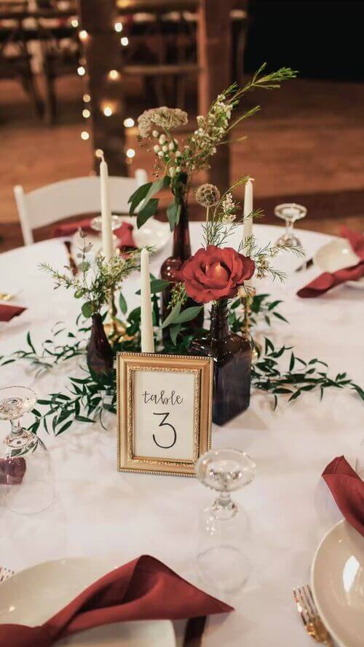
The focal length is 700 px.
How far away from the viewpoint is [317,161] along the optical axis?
16.6 feet

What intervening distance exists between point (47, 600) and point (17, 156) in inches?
186

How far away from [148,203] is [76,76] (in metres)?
6.17

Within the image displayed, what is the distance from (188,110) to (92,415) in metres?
5.17

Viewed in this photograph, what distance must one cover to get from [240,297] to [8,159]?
161 inches

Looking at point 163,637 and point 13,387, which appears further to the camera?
point 13,387

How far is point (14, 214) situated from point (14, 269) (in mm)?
2521

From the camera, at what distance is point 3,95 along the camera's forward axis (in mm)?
6797

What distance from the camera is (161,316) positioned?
5.04ft

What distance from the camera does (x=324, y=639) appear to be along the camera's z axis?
92 centimetres

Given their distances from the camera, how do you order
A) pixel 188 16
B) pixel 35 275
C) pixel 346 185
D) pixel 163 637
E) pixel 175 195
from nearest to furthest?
pixel 163 637, pixel 175 195, pixel 35 275, pixel 346 185, pixel 188 16

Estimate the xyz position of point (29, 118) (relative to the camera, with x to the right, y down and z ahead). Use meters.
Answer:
(-1.34, -1.80, 6.16)

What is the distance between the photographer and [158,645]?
35.4 inches

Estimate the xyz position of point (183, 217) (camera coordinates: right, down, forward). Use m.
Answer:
(0.00, -0.22, 1.45)

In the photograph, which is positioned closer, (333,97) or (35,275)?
(35,275)

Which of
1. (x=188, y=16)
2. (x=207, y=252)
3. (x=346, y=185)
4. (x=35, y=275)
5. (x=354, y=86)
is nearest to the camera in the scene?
(x=207, y=252)

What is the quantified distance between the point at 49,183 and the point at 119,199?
8.12ft

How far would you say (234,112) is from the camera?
5.76 m

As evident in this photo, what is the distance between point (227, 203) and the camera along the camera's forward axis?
1.19 metres

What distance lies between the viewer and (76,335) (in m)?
1.60

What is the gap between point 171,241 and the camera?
6.63ft

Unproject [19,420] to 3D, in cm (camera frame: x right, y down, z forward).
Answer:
(-27, 16, 115)

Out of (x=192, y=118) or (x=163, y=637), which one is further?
(x=192, y=118)
